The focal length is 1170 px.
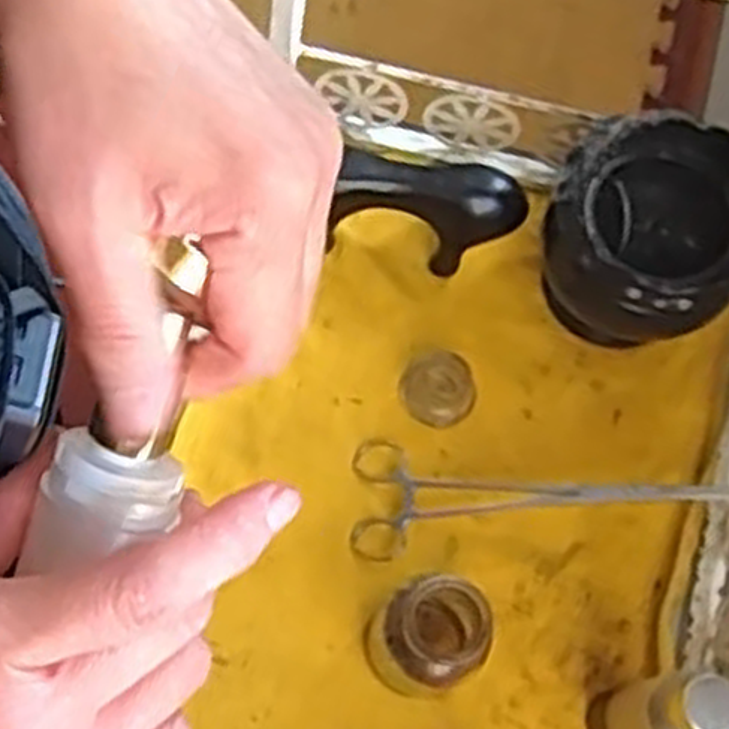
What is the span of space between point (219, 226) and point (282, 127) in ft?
0.087

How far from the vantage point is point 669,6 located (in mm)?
1545

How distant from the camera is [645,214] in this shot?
679mm

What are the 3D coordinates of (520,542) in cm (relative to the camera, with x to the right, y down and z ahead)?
(8.7, 10.1, 68.5)

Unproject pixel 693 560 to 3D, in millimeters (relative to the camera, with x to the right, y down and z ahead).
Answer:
(179, 108, 678)

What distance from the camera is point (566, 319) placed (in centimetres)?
73.8

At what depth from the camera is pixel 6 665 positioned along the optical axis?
256mm

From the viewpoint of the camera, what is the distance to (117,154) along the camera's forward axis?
0.255m

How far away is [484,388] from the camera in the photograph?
713 mm

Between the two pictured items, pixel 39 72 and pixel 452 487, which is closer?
pixel 39 72

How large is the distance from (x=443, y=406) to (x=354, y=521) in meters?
0.086

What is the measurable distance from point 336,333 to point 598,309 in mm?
151

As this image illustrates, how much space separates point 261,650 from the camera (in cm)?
64.7

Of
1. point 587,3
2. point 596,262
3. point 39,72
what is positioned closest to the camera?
point 39,72

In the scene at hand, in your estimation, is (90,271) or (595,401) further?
(595,401)

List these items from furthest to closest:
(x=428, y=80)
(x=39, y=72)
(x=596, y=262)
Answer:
(x=428, y=80), (x=596, y=262), (x=39, y=72)

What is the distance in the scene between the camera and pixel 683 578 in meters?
0.675

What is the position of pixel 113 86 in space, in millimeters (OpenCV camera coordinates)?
(-55, -61, 252)

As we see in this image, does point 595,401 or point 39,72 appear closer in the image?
point 39,72

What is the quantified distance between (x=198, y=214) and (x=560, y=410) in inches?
18.92

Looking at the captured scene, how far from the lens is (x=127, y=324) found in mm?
267

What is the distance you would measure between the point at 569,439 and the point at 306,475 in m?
0.156

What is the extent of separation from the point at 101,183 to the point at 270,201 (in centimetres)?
3.8
